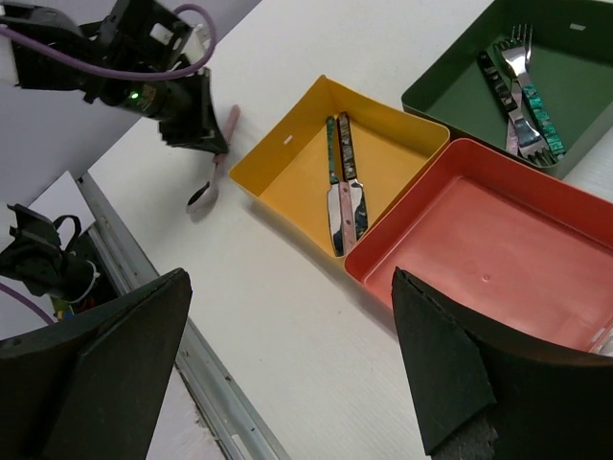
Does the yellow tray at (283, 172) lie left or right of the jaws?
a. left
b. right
a.
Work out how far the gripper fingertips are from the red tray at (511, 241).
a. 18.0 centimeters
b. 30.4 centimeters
b.
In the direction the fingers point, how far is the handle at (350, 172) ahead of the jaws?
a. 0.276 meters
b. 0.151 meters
a.
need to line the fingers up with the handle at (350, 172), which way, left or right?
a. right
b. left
a.
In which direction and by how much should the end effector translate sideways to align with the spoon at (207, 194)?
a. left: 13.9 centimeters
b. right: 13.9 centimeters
a.
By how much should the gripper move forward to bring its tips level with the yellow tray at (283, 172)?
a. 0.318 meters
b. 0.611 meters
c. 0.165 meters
a.
